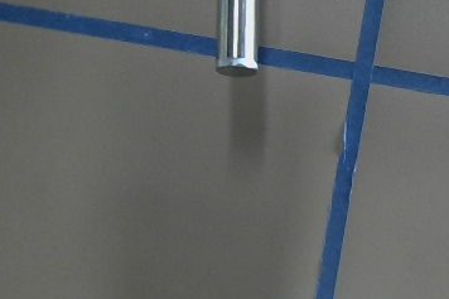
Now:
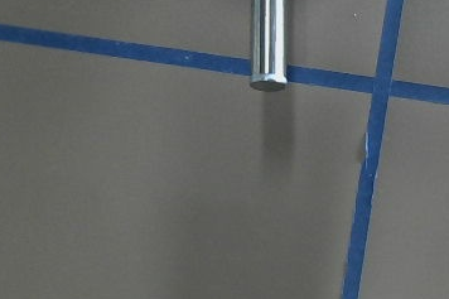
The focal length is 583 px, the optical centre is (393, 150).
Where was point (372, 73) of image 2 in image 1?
[352, 58]
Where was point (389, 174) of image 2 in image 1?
[368, 168]
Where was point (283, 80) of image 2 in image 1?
[253, 65]
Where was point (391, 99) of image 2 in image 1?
[373, 86]
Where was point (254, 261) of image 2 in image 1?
[220, 260]
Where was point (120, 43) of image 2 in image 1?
[70, 16]
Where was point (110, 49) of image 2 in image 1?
[59, 23]
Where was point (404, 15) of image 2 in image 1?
out of view
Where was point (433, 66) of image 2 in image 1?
[418, 51]
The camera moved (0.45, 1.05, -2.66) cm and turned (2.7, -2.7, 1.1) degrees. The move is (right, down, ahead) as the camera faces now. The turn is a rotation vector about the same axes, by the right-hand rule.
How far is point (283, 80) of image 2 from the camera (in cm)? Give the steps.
In image 1: (253, 65)
Lens distortion: small
Corrected for the turn = (253, 65) rotated by (-2.7, 2.7, -1.1) degrees = (281, 96)
Disparity in y = 96 - 80 = 16 px
Pixels from centre = 96 - 150 = -54 px
Depth = (focal length * move down - pixels from centre * move ahead) / disparity = (583 * 1.05 - (-54) * (-2.66)) / 16 = (612.15 - 143.64) / 16 = 468.51 / 16 = 29.3 cm
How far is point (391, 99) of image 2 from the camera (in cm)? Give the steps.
In image 1: (373, 86)
Lens distortion: small
Corrected for the turn = (373, 86) rotated by (-2.7, 2.7, -1.1) degrees = (400, 114)
Disparity in y = 114 - 99 = 15 px
Pixels from centre = 114 - 150 = -36 px
Depth = (focal length * move down - pixels from centre * move ahead) / disparity = (583 * 1.05 - (-36) * (-2.66)) / 15 = (612.15 - 95.76) / 15 = 516.39 / 15 = 34.4 cm
